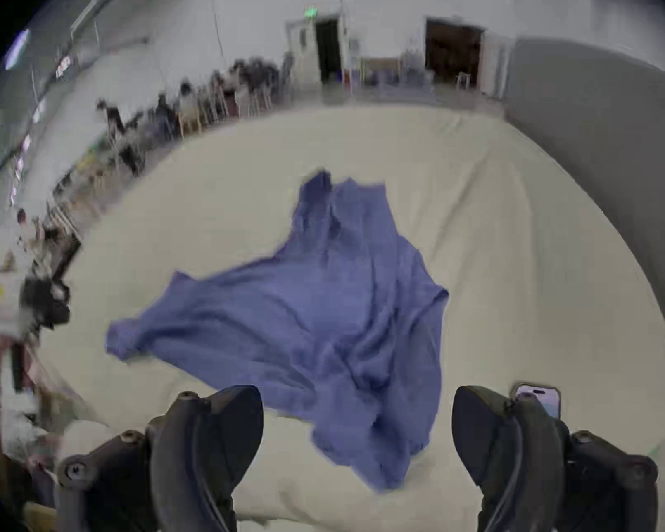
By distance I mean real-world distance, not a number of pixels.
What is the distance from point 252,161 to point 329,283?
0.62 metres

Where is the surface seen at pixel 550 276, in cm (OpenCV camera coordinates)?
(36.0, 1.1, 27.6)

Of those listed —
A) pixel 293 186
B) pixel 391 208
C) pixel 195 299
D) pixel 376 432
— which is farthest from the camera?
pixel 293 186

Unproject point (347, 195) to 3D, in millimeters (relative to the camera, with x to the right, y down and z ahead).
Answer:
(28, -144, 465)

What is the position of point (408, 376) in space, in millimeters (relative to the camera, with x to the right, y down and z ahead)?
(85, 125, 236)

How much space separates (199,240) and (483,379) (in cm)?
57.8

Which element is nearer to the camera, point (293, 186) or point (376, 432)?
point (376, 432)

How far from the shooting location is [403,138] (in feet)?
2.29

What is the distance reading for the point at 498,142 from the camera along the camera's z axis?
2.158 feet

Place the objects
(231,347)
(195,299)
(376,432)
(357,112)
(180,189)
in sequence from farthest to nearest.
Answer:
(357,112) → (180,189) → (195,299) → (231,347) → (376,432)

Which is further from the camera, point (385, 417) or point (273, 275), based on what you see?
point (273, 275)

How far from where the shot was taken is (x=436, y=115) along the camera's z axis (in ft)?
3.03

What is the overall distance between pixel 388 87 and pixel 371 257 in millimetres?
6240

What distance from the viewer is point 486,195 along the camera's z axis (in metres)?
0.43

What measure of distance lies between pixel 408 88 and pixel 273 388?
6.36 m

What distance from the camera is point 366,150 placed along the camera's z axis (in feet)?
2.12

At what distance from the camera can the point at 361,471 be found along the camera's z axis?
17.6 centimetres

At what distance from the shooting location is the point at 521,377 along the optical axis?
199 mm

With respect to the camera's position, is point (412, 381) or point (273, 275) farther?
point (273, 275)

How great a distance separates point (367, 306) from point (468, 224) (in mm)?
257

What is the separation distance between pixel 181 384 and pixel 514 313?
0.48 m

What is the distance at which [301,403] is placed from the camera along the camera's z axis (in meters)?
0.23

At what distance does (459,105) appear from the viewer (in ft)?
11.39
